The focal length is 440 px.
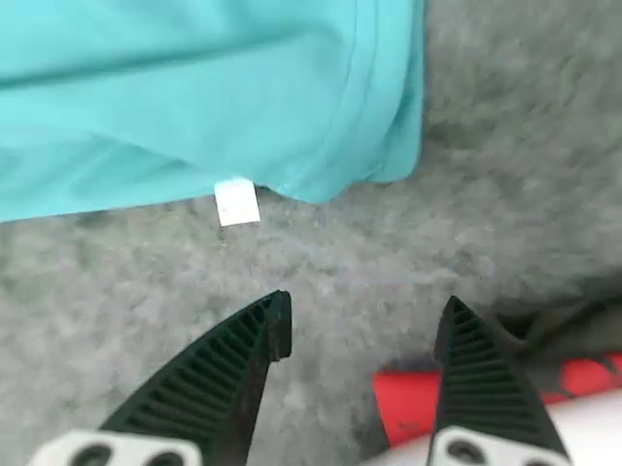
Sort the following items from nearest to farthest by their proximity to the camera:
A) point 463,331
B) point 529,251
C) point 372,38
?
point 463,331 → point 372,38 → point 529,251

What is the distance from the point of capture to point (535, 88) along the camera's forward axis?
0.15 meters

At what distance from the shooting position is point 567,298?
0.571 feet

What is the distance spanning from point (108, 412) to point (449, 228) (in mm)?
161

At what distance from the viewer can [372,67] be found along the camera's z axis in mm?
135

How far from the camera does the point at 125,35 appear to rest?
143 millimetres

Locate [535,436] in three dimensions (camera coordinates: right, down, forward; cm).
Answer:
(3.8, 3.6, 7.8)

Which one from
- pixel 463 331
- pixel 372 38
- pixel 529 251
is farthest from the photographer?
pixel 529 251

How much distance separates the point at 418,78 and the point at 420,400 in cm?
11.8

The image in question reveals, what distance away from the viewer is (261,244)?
166mm

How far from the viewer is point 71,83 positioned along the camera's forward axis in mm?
138

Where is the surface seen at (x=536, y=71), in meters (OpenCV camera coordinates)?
(0.073, -0.055, 0.149)

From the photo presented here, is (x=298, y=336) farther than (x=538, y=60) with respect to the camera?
Yes

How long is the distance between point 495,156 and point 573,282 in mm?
61

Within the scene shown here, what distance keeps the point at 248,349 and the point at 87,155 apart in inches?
3.51

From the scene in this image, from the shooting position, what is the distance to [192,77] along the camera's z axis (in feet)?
0.45

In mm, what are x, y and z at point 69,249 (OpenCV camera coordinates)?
(-94, 6, 165)

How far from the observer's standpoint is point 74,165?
0.474 ft

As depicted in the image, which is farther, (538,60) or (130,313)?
(130,313)

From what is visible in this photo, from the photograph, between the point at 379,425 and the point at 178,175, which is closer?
the point at 178,175

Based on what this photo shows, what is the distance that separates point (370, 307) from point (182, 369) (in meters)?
0.09

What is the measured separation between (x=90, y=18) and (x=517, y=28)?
139mm

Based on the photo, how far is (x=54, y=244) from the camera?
0.540 ft
